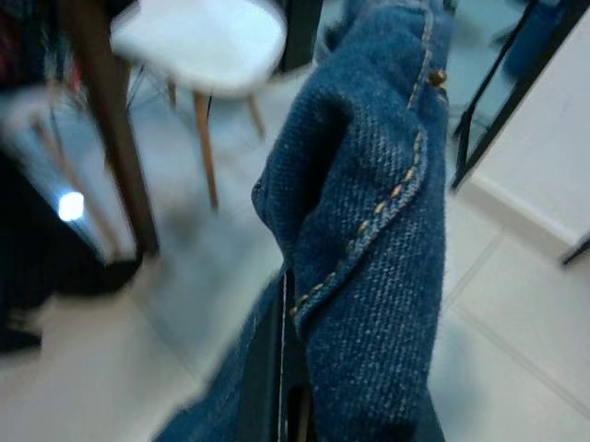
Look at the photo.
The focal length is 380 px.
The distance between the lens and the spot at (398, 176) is 63 mm.
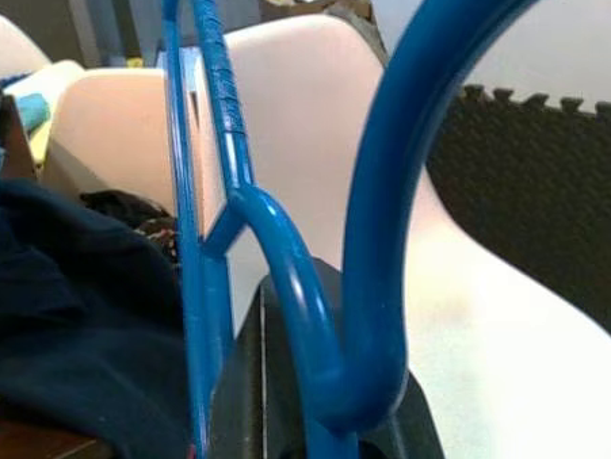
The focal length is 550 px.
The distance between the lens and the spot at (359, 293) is 63 mm.
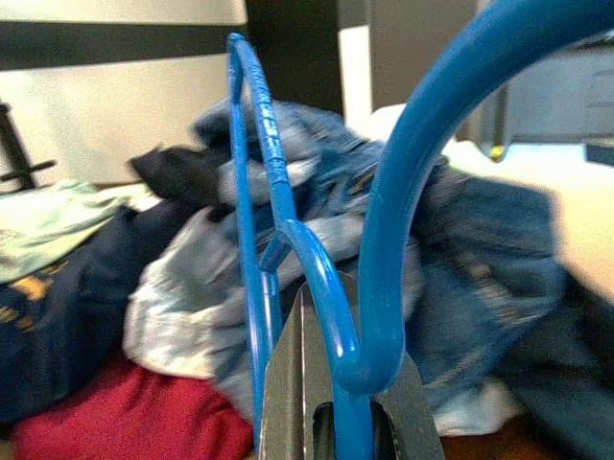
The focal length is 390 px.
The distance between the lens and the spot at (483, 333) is 234 mm.
